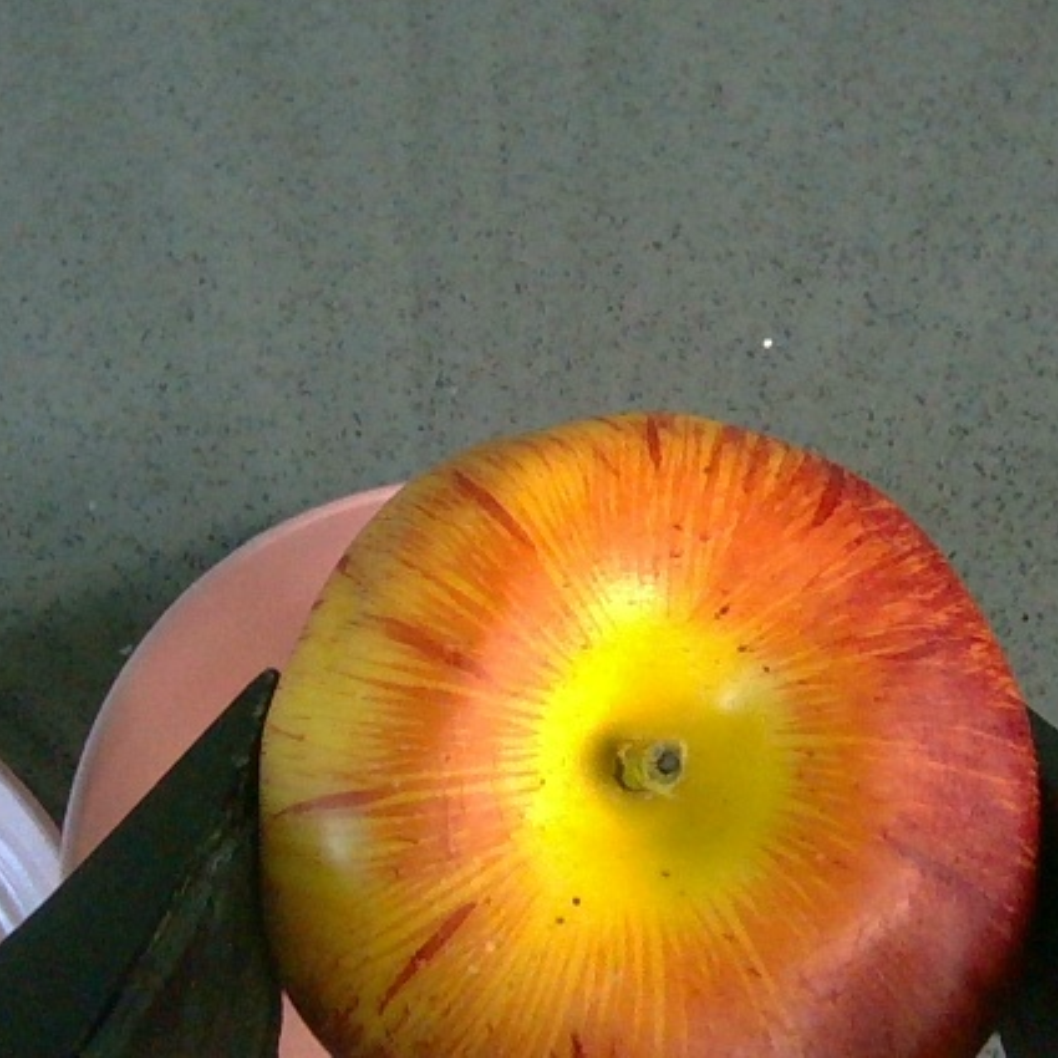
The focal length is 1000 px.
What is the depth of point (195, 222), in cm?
32.5
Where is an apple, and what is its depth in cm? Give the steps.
Location: (650, 760)
Endpoints: (267, 736), (1029, 736)
Size in pixels = 1029 − 267 = 762 px
Real size ≈ 6.1 cm
Depth = focal length × real size / size in pixels = 1000 × 6.1 / 762 = 8.0 cm
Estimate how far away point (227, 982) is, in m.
0.07
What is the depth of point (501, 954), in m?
0.07
